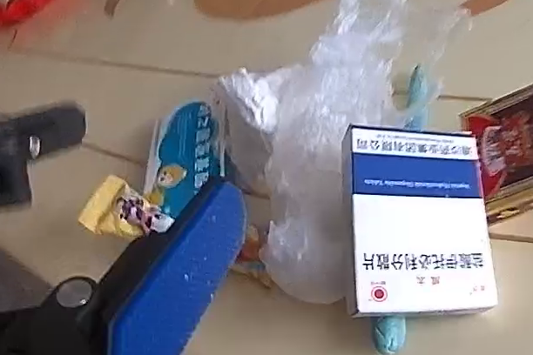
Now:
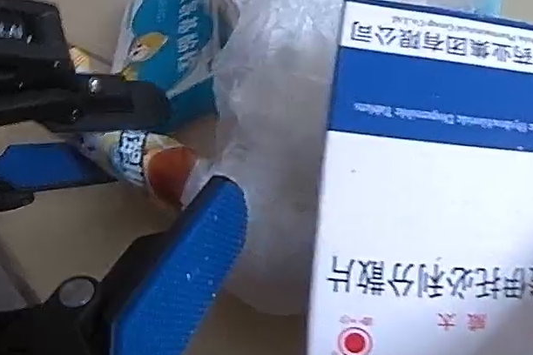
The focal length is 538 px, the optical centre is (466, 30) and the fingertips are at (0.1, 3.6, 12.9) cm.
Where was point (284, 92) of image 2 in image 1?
[315, 178]
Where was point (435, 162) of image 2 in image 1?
[406, 206]
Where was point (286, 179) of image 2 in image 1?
[323, 225]
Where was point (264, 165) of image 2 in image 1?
[309, 219]
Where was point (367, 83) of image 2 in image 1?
[368, 169]
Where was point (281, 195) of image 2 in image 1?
[322, 234]
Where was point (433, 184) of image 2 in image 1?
[406, 216]
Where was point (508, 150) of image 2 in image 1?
[441, 197]
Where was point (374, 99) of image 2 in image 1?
[373, 177]
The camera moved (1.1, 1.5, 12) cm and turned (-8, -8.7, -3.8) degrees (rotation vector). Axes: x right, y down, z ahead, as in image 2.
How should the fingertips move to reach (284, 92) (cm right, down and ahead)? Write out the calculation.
Same point in image 1: (315, 178)
Lens distortion: noticeable, but triangulation still works here
Corrected for the turn = (315, 178) rotated by (8, 8.7, 3.8) degrees = (397, 89)
Disparity in x = 397 − 284 = 113 px
Pixels from centre = 397 − 466 = -69 px
Depth = (focal length × move right − pixels from centre × move ahead) ÷ disparity = (538 × 1.1 − (-69) × 12) ÷ 113 = (591.8 − (-828)) ÷ 113 = 1419.8 ÷ 113 = 12.6 cm
Right of the camera ≈ -4.5 cm
Down from the camera ≈ 1.5 cm
From the fingertips = (right, down, depth) − fingertips = (-4.5, 1.5, 12.6) − (0.1, 3.6, 12.9) = (-4.6, -2.1, -0.3) cm
Between the fingers? no
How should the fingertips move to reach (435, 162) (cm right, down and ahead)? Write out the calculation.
Same point in image 1: (406, 206)
Lens distortion: too large to triangulate
Depth by eye ≈ 10.9 cm
Right of the camera = (x − centre x) × depth ÷ focal length = (435 − 466) × 10.9 ÷ 538 = -0.6 cm
Down from the camera = (y − centre y) × depth ÷ focal length = (162 − 30) × 10.9 ÷ 538 = 2.7 cm
From the fingertips = (right, down, depth) − fingertips = (-0.6, 2.7, 10.9) − (0.1, 3.6, 12.9) = (-0.7, -0.9, -2.0) cm
Between the fingers? maybe
